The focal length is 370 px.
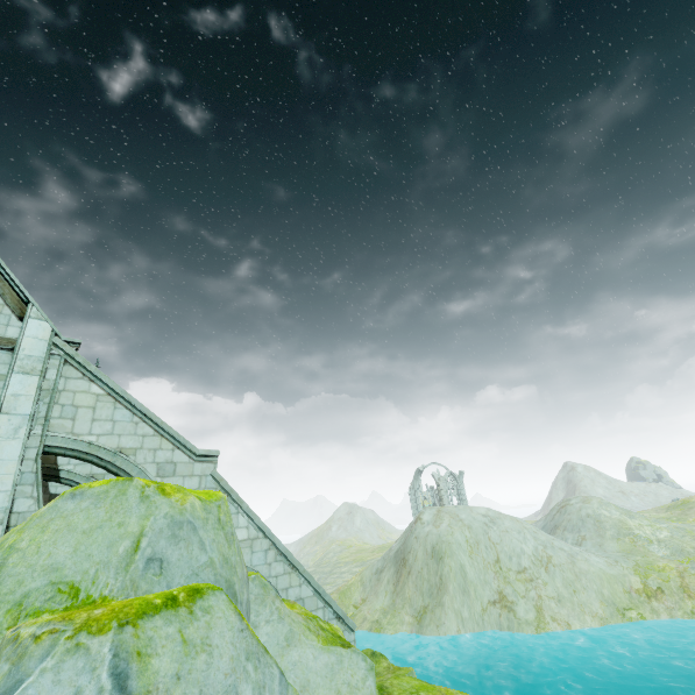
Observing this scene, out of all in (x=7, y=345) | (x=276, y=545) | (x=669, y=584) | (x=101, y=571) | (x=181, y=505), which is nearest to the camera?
(x=101, y=571)

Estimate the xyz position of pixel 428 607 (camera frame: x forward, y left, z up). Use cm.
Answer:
(3095, -667, -2122)

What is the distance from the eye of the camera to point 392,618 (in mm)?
31729

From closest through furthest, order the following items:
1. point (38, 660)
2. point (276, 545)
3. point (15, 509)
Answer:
point (38, 660) → point (15, 509) → point (276, 545)

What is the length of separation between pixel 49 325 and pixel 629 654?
36.5 meters

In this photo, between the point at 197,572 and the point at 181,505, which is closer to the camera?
the point at 197,572

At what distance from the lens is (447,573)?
3130 centimetres

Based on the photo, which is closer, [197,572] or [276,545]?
[197,572]

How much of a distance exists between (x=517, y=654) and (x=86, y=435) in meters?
32.0

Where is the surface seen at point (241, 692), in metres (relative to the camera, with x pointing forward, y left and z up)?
(3.85, 1.07, -3.48)

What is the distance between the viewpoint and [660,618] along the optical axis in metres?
26.9

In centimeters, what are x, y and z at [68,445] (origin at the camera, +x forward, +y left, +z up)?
(978, 726, -254)

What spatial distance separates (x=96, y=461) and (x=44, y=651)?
8.10 metres

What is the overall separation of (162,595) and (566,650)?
32.5 metres

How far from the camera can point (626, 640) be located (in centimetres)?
2563

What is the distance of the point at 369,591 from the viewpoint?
36.6m

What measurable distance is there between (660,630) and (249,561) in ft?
103

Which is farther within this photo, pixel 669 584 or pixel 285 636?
pixel 669 584

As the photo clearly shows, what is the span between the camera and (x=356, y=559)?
185ft

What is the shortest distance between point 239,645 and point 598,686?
30855 millimetres

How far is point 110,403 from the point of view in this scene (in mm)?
10714

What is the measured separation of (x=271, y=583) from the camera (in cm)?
1166

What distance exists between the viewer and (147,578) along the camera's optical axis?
4.73m
